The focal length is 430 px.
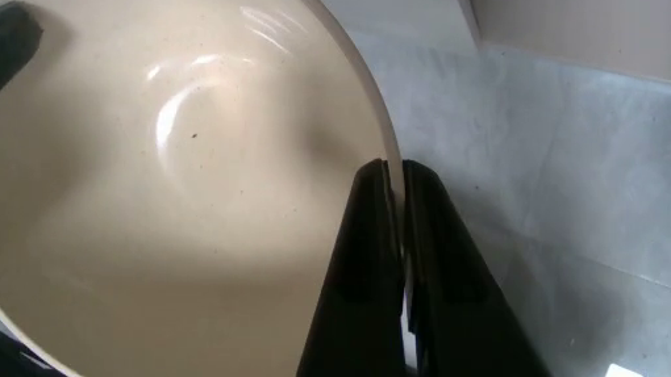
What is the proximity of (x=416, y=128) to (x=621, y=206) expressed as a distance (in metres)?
0.319

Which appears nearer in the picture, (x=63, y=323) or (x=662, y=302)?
(x=63, y=323)

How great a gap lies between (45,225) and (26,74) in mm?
55

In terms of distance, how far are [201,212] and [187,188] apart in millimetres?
11

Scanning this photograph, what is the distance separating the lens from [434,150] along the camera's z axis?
684mm

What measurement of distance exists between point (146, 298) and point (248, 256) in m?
0.041

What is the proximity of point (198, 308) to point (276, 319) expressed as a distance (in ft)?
0.107

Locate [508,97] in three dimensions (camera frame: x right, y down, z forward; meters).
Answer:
(0.259, -0.136, 0.625)

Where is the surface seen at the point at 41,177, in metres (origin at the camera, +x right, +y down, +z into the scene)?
(-0.110, -0.004, 0.167)

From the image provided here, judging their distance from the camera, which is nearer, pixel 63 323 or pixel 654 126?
pixel 63 323

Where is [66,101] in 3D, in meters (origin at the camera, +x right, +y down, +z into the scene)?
(-0.100, -0.033, 0.166)

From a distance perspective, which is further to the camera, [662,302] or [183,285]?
[662,302]

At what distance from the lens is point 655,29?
0.436 meters

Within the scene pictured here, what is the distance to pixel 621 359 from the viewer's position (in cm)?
57.5

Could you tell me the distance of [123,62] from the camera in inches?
6.48

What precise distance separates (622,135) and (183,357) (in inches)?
24.43

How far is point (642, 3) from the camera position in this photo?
43.9 centimetres

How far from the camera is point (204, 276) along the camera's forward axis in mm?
176

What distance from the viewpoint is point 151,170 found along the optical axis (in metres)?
0.181

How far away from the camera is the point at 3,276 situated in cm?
15.4

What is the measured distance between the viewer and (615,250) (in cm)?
57.6
